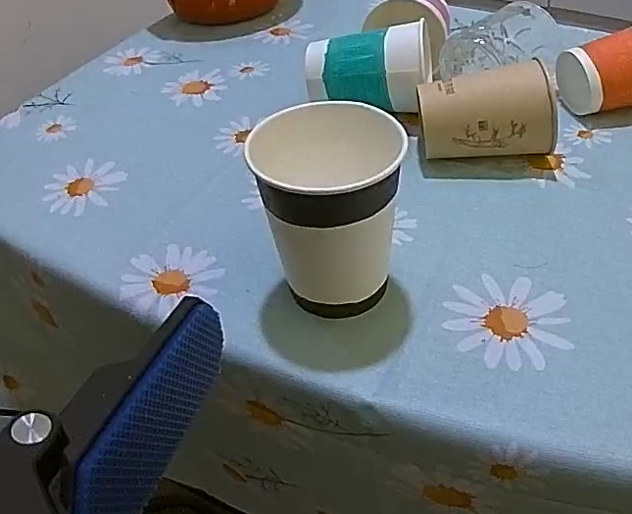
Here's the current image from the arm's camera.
**Question:** distance from camera to the spot at pixel (315, 5)?
**Answer:** Looks like 65.0 centimetres.

**Question:** i need the depth for the spot at pixel (57, 154)
**Answer:** It's 45.2 centimetres away.

**Question:** What is the distance between the camera and the spot at pixel (321, 470)?
**Answer:** Estimated at 34.0 centimetres.

**Question:** Find the distance between the spot at pixel (402, 335) and the camera.
**Answer:** Depth: 29.9 centimetres.

**Question:** How far does the spot at pixel (371, 210) lie from the point of view of this shot?
**Answer:** Roughly 26.0 centimetres.

**Question:** In the actual world, the spot at pixel (57, 154) is how far from the spot at pixel (322, 124)?
**Answer:** Just about 26.7 centimetres.

**Question:** What's the distance between the spot at pixel (371, 210) and the spot at pixel (402, 335)?
**Answer:** 7.3 centimetres

